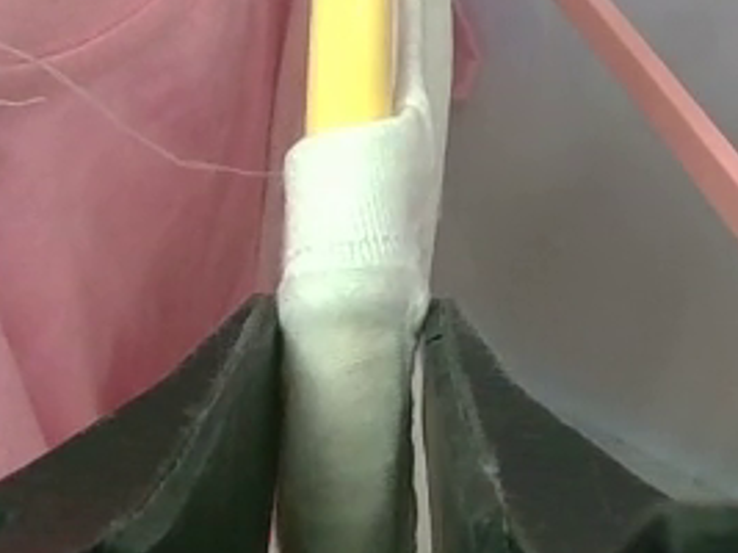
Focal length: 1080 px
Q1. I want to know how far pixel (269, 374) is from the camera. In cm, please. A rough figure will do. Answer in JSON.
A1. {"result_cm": 13}

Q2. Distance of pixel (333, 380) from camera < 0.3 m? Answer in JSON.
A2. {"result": true}

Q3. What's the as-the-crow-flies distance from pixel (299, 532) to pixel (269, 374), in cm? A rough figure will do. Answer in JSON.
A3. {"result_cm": 2}

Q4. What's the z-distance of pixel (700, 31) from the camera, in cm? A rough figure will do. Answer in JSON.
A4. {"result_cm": 47}

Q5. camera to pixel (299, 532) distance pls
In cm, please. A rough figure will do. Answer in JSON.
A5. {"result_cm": 13}

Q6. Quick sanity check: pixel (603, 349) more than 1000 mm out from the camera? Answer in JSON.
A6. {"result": false}

